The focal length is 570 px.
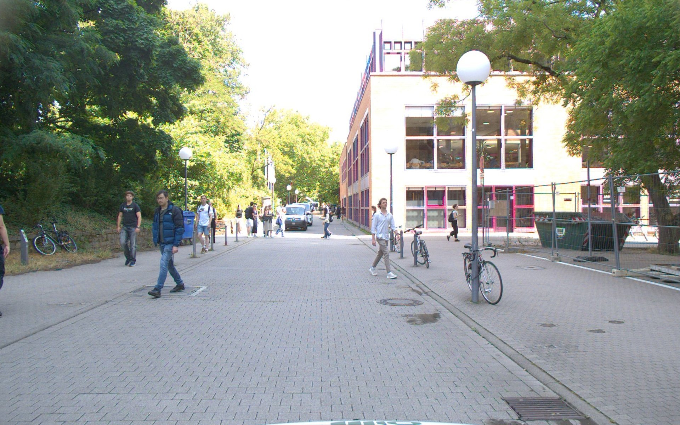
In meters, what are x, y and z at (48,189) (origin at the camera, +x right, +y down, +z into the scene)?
(-8.43, -0.53, 16.23)

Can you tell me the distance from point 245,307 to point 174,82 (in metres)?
12.9

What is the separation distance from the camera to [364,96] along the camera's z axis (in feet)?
130

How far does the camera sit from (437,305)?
9590mm

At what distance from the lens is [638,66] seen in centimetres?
1081

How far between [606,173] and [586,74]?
2.55 m

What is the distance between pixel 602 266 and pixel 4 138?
15.6 m

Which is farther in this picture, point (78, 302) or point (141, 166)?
point (141, 166)

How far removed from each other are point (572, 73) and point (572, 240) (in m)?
6.73

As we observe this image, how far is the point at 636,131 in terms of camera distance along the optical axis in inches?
474

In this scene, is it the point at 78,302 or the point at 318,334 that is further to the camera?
the point at 78,302

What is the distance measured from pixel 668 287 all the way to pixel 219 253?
47.3ft

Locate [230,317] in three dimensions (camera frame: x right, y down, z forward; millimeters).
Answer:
(-1673, 1503, 8312)

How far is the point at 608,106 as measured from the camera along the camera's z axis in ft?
37.3

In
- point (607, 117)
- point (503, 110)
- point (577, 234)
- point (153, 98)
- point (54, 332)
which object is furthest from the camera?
point (503, 110)

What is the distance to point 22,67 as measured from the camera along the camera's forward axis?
14.0 m

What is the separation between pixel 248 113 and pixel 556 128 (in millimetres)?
44498

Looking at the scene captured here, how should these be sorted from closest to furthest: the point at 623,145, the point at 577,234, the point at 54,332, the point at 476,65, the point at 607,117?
the point at 54,332, the point at 476,65, the point at 623,145, the point at 607,117, the point at 577,234

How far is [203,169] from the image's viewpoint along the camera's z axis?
37001 millimetres

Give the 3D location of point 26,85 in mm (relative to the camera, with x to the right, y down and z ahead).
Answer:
(-7828, -2898, 14045)

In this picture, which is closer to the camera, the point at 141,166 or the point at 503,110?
the point at 141,166

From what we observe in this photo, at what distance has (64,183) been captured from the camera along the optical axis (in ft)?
57.6

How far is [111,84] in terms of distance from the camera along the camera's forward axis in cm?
1832
